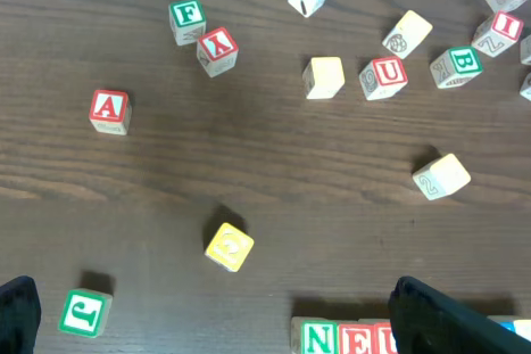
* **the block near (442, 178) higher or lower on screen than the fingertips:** higher
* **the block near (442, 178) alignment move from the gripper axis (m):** right 0.211, down 0.083
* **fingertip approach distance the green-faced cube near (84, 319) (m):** 0.132
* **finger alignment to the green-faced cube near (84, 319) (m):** left 0.097, down 0.156
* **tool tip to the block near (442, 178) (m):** 0.321
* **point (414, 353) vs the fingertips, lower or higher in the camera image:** lower
